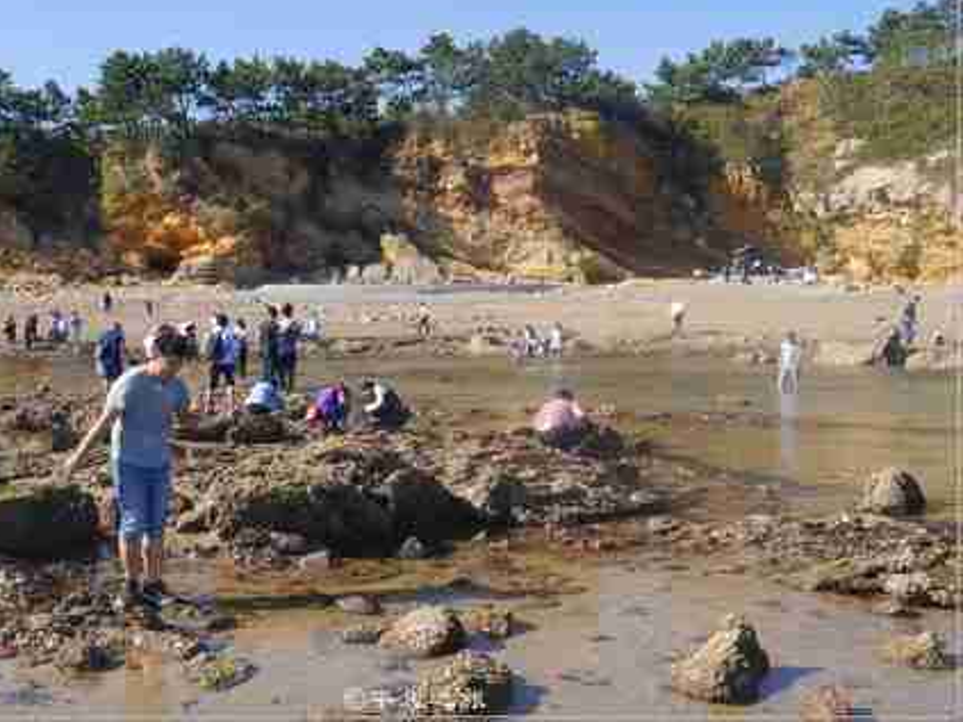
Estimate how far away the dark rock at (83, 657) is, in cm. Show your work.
Edge pixels: (55, 656), (118, 656)
Physical size ≈ 28.9 cm
Size in the image = 118 − 55 = 63 px
Focal length ≈ 1210 px
Distance from the camera = focal length × physical size / size in the image = 1210 × 28.9 / 63 = 555.1 cm
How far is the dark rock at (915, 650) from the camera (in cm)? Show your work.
Edge pixels: (886, 655), (952, 655)
Physical size ≈ 31.1 cm
Size in the image = 952 − 886 = 66 px
Distance from the camera = focal length × physical size / size in the image = 1210 × 31.1 / 66 = 570.2 cm
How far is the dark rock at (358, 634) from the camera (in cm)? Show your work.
Edge pixels: (338, 634), (382, 632)
Physical size ≈ 21.8 cm
Size in the image = √((382 − 338)² + (634 − 632)²) = 44 px
Distance from the camera = focal length × physical size / size in the image = 1210 × 21.8 / 44 = 599.5 cm
